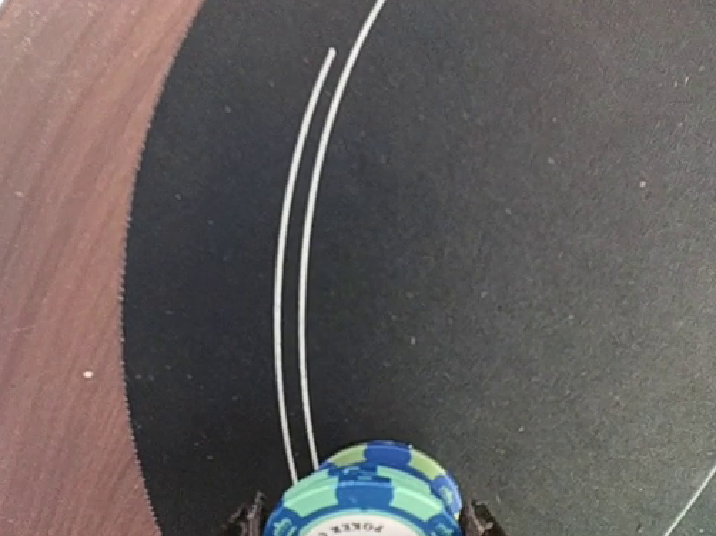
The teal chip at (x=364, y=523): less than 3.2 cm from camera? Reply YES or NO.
NO
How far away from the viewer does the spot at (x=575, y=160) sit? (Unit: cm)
10.8 cm
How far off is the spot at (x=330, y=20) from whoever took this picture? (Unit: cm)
11.9 cm
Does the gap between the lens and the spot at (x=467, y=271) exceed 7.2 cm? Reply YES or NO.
YES
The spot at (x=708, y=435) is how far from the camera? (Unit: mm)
98 mm
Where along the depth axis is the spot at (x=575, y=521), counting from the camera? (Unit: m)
0.102 m
